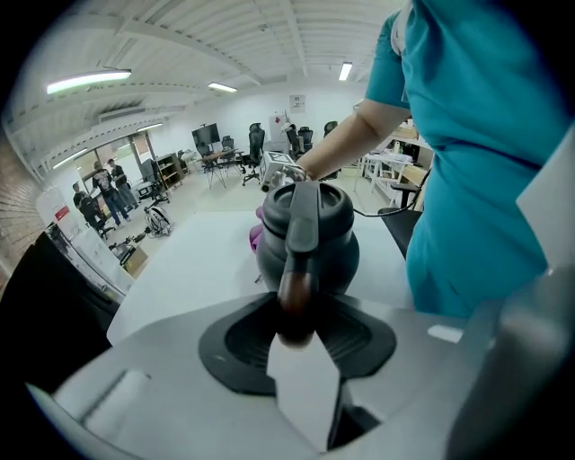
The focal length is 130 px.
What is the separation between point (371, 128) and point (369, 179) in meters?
2.956

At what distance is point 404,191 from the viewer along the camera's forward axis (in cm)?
87.9

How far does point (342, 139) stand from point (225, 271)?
16.82 inches

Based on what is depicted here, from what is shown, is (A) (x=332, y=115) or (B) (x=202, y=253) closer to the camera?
(B) (x=202, y=253)

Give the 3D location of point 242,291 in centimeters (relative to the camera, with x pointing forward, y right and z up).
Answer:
(27.8, -10.6, -14.4)

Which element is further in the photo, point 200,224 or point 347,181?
point 347,181

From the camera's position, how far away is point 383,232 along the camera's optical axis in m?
0.385

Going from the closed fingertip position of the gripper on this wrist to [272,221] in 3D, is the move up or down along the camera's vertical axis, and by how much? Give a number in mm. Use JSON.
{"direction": "up", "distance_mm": 59}

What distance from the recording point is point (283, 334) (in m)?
0.093

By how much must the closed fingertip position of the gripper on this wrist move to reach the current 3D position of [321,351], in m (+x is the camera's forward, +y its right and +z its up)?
(0.067, 0.045, -0.155)

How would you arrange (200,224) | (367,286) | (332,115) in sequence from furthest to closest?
(332,115)
(200,224)
(367,286)

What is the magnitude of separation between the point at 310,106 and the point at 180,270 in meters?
4.672

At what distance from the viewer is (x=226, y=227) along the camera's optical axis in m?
0.460

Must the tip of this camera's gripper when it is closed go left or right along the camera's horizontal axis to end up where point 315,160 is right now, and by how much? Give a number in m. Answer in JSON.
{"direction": "right", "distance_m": 0.054}

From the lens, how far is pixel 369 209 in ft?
5.772

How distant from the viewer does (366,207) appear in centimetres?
179.8

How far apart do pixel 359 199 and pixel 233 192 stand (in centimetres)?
232.9

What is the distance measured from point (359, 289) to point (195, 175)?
549.9 centimetres

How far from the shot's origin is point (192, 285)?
0.288m

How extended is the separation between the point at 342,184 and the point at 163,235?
319.0 centimetres

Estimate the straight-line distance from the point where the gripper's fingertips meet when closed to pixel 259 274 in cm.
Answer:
22.6

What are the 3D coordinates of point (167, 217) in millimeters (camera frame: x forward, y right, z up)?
(1769, -1982, 154)

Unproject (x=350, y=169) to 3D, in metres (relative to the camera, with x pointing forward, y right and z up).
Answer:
(2.865, 1.419, 1.349)

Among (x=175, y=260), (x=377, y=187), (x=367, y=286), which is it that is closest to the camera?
(x=367, y=286)

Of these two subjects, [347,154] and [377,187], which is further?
[377,187]

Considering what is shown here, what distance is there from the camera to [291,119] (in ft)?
11.094

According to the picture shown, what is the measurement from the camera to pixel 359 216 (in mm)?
449
